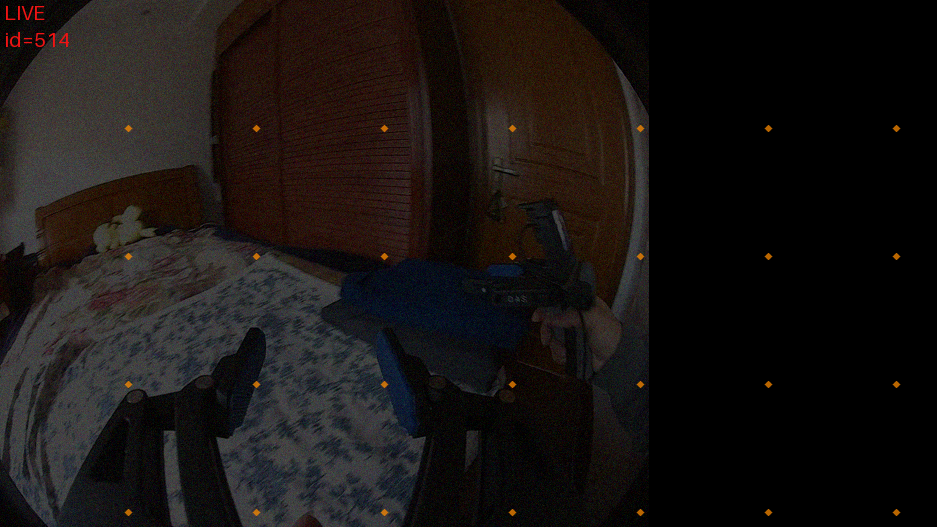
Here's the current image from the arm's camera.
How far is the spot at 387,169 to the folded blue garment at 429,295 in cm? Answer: approx. 48.1 centimeters
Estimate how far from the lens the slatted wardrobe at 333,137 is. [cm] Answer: approx. 83.0 centimeters
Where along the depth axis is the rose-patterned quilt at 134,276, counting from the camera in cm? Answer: approx. 97.8 centimeters
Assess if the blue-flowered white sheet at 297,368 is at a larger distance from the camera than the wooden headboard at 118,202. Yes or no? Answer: no
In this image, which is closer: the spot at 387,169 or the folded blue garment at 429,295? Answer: the folded blue garment at 429,295
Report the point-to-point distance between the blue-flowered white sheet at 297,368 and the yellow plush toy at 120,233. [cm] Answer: approx. 155.6 centimeters
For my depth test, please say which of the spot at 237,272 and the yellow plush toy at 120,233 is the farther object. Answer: the yellow plush toy at 120,233
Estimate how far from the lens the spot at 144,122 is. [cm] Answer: approx. 130.1 centimeters
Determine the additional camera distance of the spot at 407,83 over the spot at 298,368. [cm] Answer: approx. 8.1 centimeters
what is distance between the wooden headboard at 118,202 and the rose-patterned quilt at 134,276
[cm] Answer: approx. 81.8 centimeters
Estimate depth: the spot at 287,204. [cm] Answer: approx. 113.4 centimeters
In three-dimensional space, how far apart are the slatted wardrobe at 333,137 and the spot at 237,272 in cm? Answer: approx. 60.9 centimeters
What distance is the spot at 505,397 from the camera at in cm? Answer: approx. 6.5 centimeters
